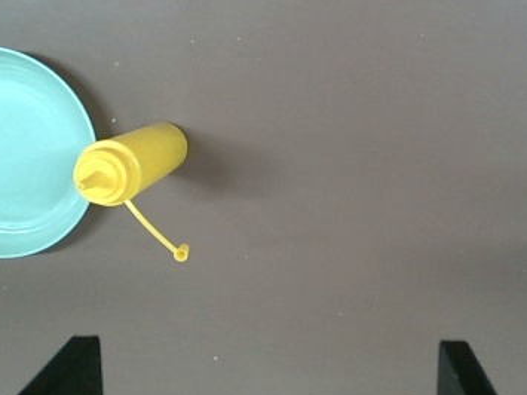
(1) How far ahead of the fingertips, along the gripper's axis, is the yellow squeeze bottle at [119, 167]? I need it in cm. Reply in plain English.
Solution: In the gripper's forward direction, the gap from the tips to the yellow squeeze bottle at [119, 167] measures 23.0 centimetres.
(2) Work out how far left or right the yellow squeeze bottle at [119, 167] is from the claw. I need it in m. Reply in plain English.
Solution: The left/right displacement of the yellow squeeze bottle at [119, 167] relative to the tool tip is 0.118 metres left.
